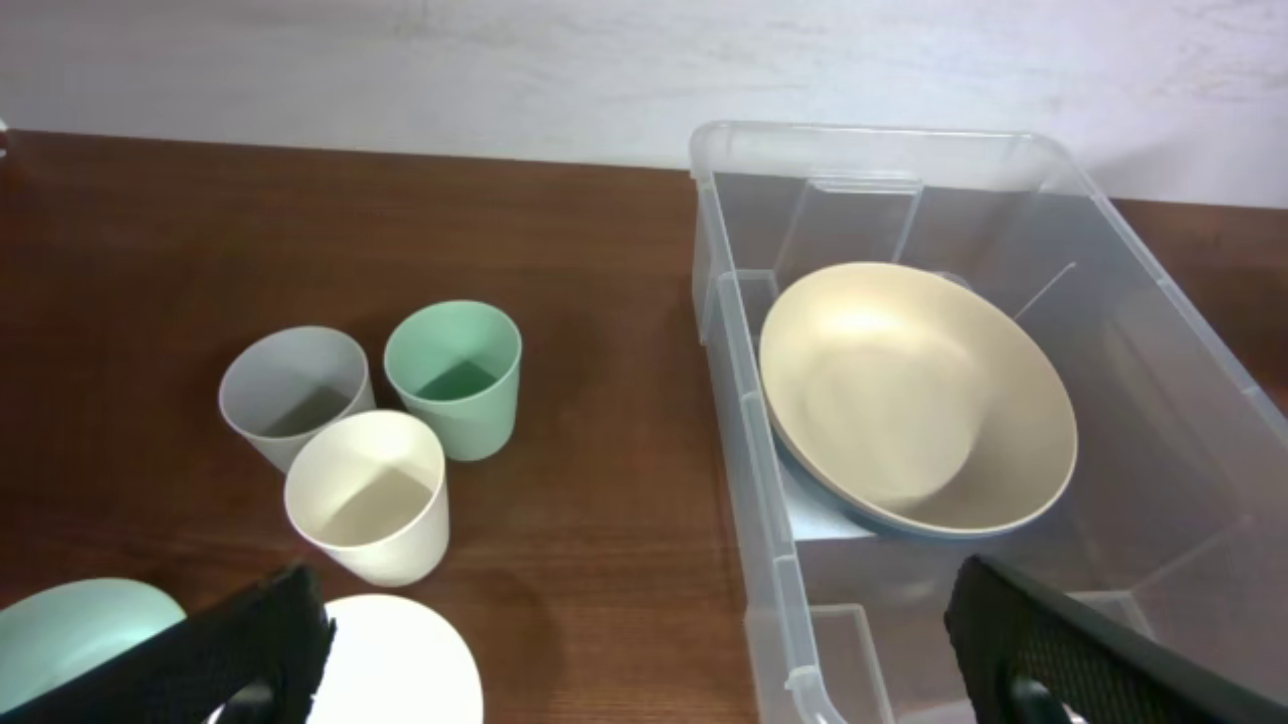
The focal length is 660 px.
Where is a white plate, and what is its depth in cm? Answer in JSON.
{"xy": [399, 676], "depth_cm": 33.0}
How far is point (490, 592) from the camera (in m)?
0.374
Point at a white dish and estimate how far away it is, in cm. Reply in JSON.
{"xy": [914, 391], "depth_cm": 47.7}
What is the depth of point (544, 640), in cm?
36.0
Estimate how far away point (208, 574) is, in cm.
36.7
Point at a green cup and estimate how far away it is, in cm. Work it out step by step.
Position in the image: (453, 350)
Endpoints: (452, 302), (452, 457)
Size in the image = 457 - 302 = 155 px
Physical size ≈ 9.5 cm
Distance from the camera = focal length × physical size / size in the image = 660 × 9.5 / 155 = 40.5 cm
